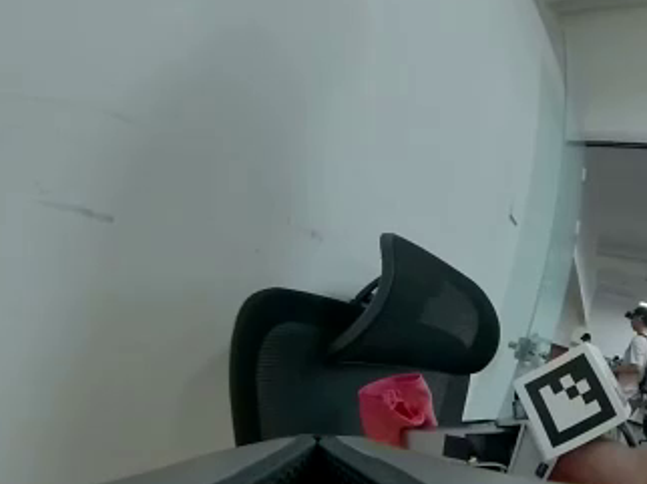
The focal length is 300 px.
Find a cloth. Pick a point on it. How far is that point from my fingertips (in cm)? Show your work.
Where the fingertips would meet: pixel (334, 427), depth ≈ 11.0 cm
Cloth: pixel (390, 402), depth ≈ 28.0 cm
Ahead = object depth - fingertip depth = 28.0 - 11.0 = 17.0 cm
Right of the fingertips ≈ 6.7 cm
Down from the fingertips ≈ 5.8 cm
Distance = √(ahead² + right² + down²) = √(17.0² + 6.7² + 5.8²) = 19.2 cm
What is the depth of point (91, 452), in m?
0.275
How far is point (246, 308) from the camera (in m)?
0.295
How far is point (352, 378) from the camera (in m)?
0.392
